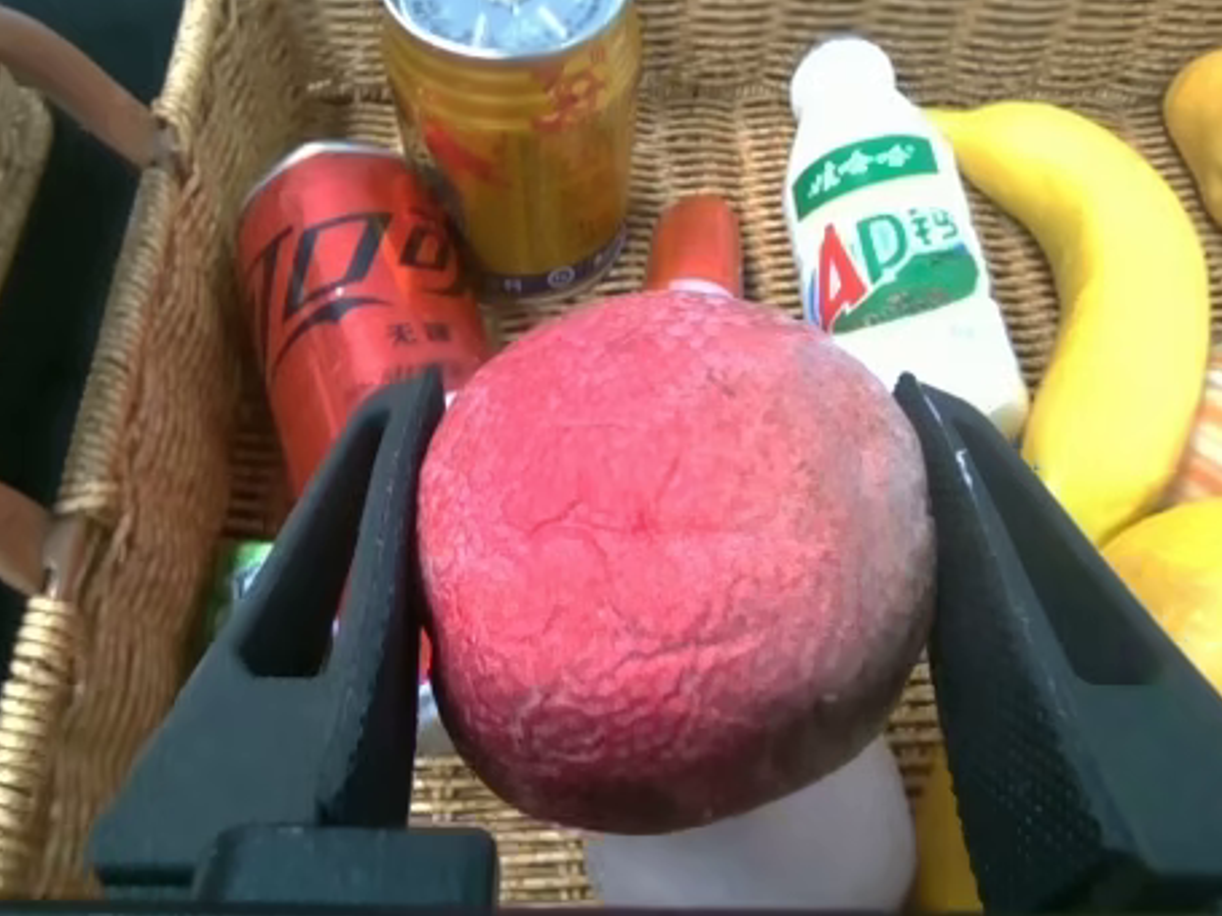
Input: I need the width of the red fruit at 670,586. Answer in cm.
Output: approximately 6.0 cm
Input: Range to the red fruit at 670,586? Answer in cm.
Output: approximately 9.0 cm
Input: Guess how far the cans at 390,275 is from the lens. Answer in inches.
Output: approximately 8.3 in
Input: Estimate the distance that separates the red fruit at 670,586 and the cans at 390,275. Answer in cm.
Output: approximately 14.4 cm
